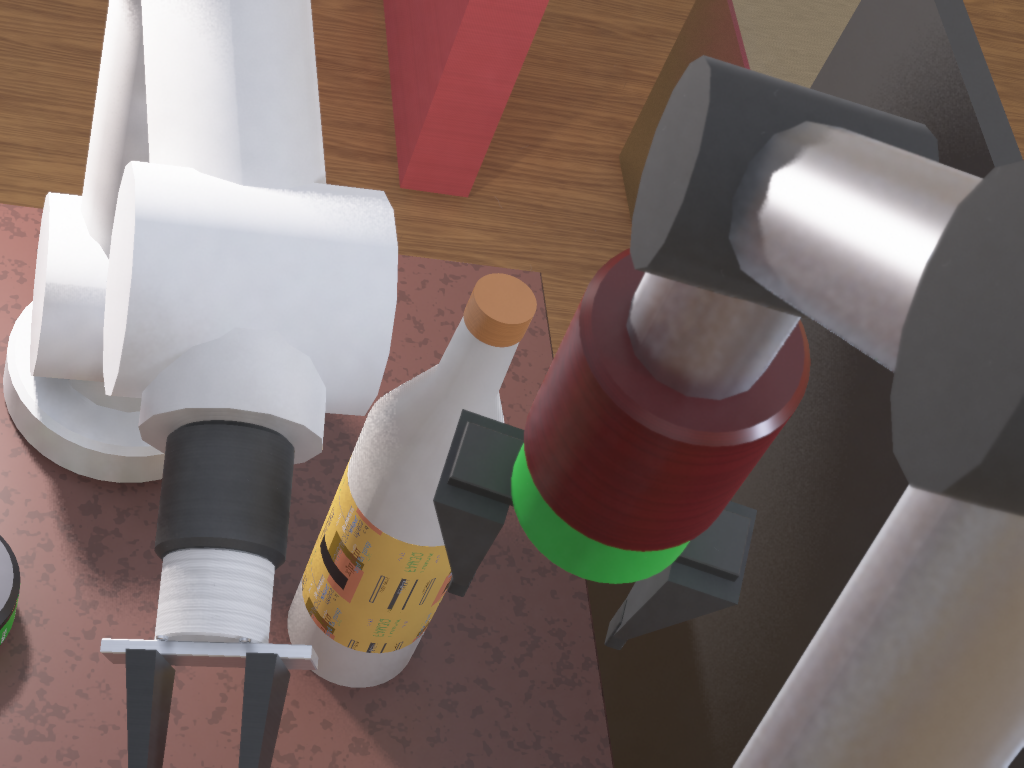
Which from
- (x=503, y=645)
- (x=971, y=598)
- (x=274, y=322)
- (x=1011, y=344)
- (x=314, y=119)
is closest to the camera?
(x=1011, y=344)

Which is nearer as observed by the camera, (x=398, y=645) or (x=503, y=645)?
(x=398, y=645)

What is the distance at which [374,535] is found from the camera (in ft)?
3.005

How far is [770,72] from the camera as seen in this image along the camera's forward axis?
2.076 meters

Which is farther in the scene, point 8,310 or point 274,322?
point 8,310

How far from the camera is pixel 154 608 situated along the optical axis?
101.7 cm

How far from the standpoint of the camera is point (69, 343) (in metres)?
0.978

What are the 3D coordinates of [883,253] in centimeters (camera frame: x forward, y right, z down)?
(36.3, 7.5, -2.6)

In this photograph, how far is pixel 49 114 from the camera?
2.183 metres

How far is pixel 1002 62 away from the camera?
2867 mm

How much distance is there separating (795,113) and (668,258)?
0.158 feet

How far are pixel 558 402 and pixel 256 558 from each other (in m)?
0.240

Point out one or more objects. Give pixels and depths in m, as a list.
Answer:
- bottle (389, 504): 0.895 m

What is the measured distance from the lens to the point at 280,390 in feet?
2.495

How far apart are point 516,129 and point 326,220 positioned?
1.664 m

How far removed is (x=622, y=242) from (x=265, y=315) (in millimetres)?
1613

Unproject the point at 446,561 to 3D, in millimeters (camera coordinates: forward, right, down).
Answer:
(934, -34, 92)

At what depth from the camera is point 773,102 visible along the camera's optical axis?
0.456 m
